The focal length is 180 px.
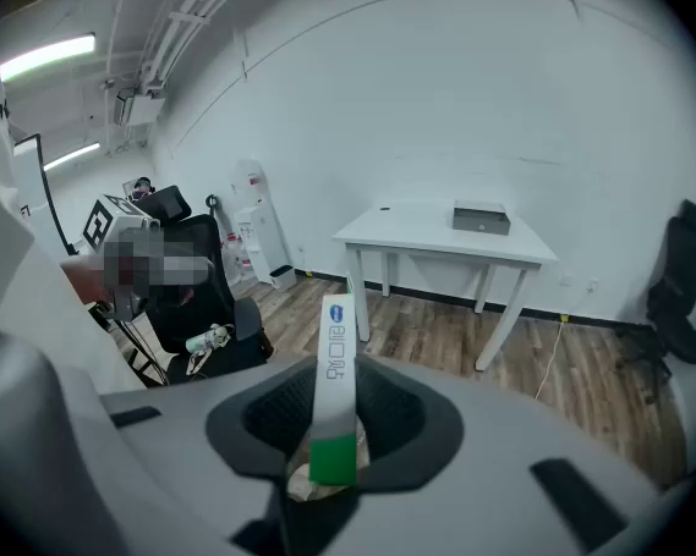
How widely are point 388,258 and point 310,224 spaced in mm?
708

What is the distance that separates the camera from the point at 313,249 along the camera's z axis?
1.644 metres

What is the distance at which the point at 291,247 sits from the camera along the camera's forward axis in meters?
1.759

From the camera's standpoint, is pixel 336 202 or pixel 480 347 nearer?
pixel 480 347

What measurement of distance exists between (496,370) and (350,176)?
1.476 meters

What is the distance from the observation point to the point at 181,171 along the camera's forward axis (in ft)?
6.610

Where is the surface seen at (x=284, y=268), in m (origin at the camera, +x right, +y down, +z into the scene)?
(-0.643, -0.096, 1.801)

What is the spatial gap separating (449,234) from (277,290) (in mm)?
1577

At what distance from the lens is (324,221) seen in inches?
55.80

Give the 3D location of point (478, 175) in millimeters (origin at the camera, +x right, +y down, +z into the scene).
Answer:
(710, -536, 796)

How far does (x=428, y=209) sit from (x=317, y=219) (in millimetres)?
863

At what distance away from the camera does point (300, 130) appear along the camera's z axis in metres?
1.056

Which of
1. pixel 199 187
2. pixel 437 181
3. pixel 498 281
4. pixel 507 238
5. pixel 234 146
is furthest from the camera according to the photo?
pixel 199 187

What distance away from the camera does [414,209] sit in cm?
97.1

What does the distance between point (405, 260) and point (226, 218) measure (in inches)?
86.69

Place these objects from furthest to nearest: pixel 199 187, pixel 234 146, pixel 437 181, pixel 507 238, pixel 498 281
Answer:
pixel 199 187
pixel 234 146
pixel 498 281
pixel 437 181
pixel 507 238

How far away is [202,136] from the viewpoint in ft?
4.737

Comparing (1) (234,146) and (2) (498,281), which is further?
(1) (234,146)

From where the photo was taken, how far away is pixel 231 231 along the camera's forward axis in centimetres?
214.1

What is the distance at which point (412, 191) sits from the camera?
3.318 feet

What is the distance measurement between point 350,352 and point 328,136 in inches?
52.49

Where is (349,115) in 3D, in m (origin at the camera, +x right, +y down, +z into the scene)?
(0.020, -0.983, 0.887)

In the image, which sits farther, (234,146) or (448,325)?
(234,146)
